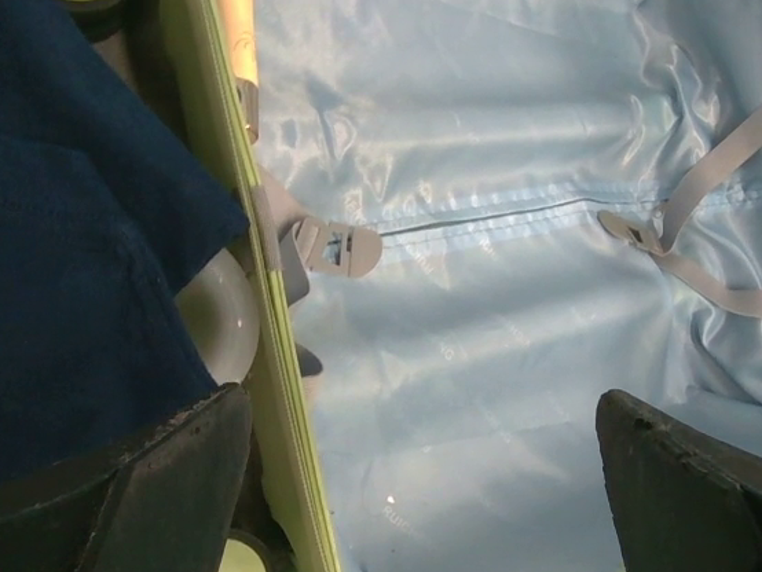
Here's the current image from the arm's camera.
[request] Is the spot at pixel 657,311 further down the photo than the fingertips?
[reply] No.
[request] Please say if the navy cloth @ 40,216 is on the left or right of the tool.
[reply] Left.
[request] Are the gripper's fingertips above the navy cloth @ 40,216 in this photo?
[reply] No.
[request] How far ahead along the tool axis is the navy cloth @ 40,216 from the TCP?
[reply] 0.069 m.
